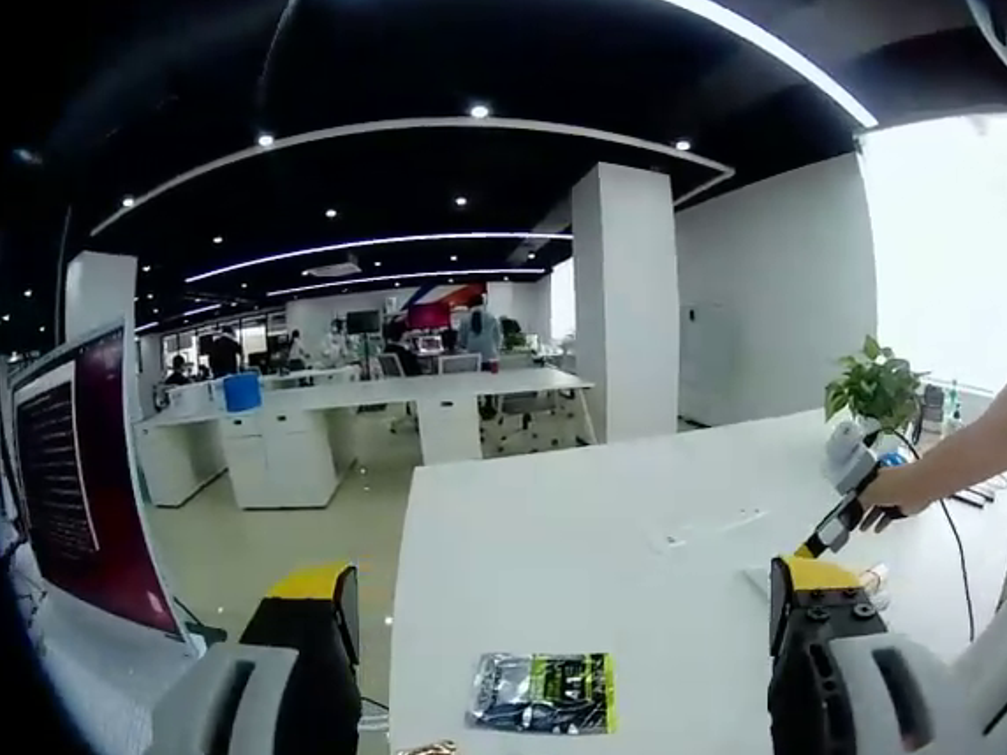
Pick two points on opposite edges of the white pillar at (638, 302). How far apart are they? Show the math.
Actual size ~ 87.5 cm
Edge pixels: (577, 304), (679, 302)
Apparent size = sqrt((679 - 577)**2 + (304 - 302)**2) = 102 px
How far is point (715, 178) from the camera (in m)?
2.84
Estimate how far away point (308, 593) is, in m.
0.07
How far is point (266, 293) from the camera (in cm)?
451.6
